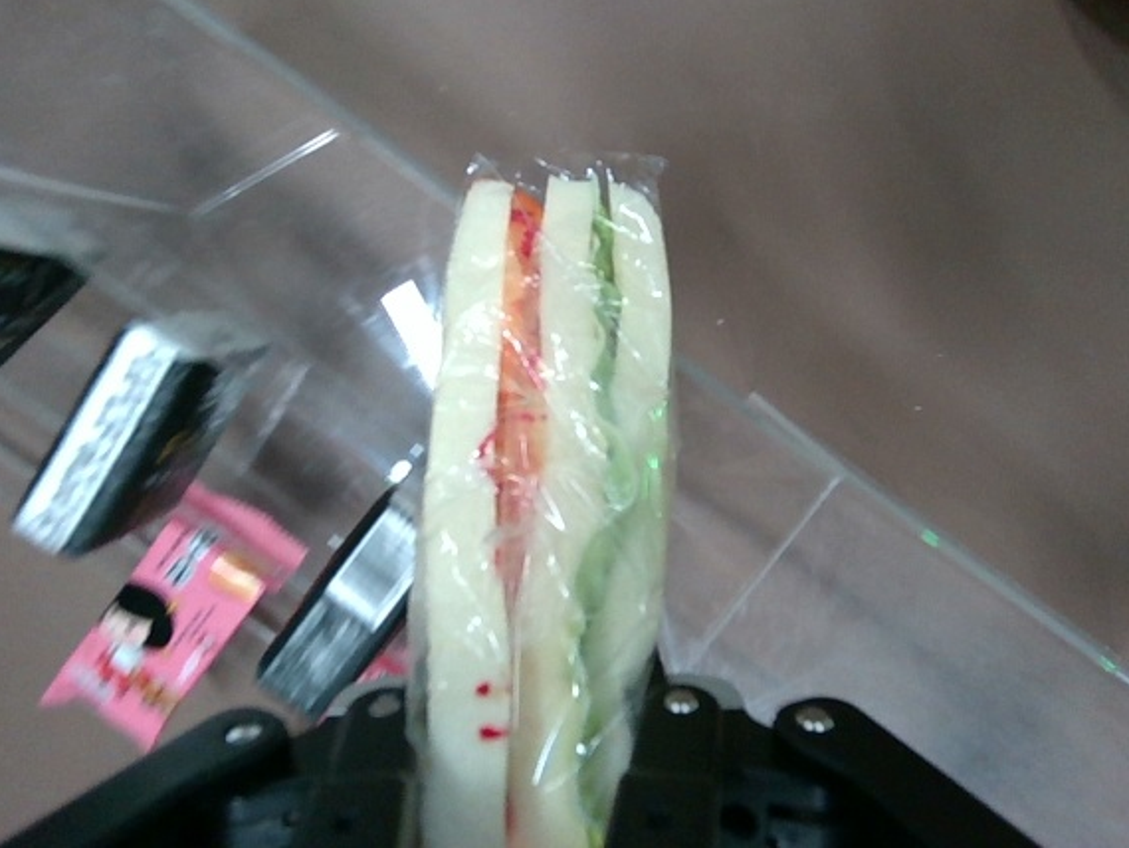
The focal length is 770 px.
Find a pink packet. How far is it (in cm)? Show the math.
Position in the image: (218, 555)
Endpoints: (107, 718), (255, 510)
Apparent size = √((255 - 107)² + (718 - 510)²) = 255 px
True size ≈ 10.9 cm
Depth = focal length × true size / apparent size = 770 × 10.9 / 255 = 32.9 cm
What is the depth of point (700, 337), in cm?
36.0
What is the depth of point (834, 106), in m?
0.344
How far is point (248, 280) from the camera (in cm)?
22.7
